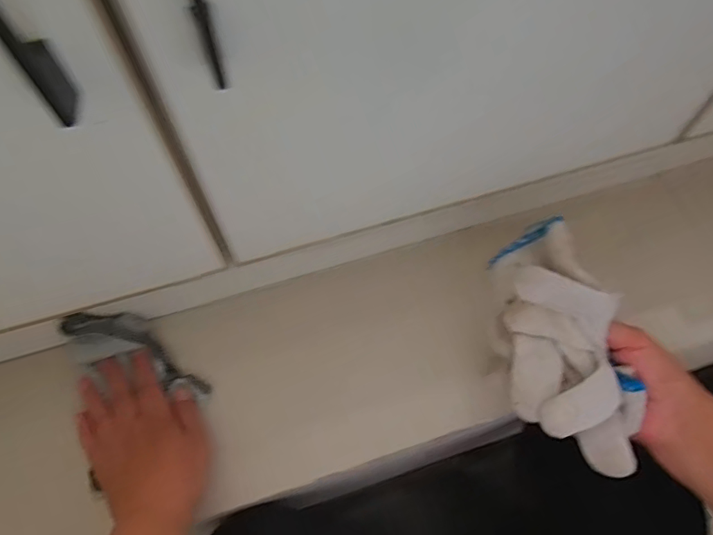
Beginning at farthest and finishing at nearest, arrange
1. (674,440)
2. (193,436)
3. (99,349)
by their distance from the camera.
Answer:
(99,349) > (193,436) > (674,440)

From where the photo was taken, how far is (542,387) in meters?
0.370

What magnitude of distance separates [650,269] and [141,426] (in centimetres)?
83.2

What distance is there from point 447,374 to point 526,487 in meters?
0.146

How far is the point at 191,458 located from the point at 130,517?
0.185ft

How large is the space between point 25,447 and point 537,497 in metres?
0.535

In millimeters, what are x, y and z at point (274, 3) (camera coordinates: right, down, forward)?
(-75, -242, 472)

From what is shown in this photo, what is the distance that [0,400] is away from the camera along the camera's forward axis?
531mm

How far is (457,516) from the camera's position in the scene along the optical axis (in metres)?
0.533

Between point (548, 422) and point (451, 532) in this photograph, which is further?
point (451, 532)

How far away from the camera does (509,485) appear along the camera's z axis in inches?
20.88

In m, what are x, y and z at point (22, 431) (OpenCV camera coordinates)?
(-0.356, 0.175, 0.542)

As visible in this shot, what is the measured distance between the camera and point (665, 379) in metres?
0.362

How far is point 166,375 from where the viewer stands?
1.466 feet

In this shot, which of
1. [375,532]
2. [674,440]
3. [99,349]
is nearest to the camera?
[674,440]

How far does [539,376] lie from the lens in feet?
1.221

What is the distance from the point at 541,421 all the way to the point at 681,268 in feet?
2.078

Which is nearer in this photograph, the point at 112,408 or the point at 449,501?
the point at 112,408

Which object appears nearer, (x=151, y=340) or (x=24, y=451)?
(x=151, y=340)

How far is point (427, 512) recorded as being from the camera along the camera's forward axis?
1.748 feet

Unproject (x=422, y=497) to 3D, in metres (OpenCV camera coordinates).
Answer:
(0.070, 0.244, 0.538)

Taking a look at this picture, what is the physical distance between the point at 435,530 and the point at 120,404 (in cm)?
33.8

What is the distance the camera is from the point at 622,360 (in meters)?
0.375
